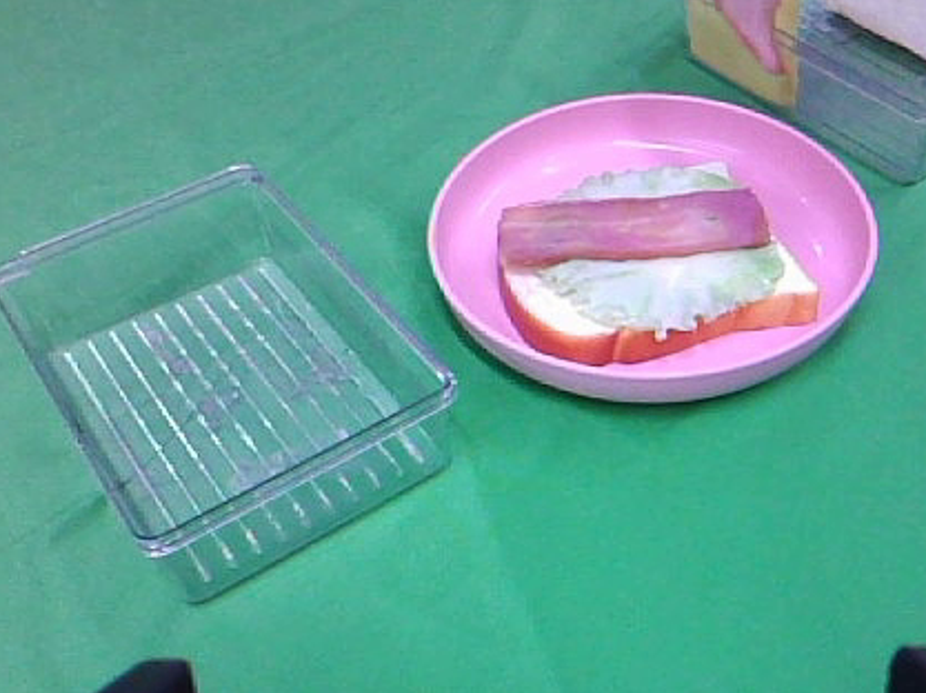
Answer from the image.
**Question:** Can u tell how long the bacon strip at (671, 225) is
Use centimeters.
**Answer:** 12.6 centimetres

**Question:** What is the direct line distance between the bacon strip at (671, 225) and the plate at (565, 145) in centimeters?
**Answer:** 9.8 centimetres

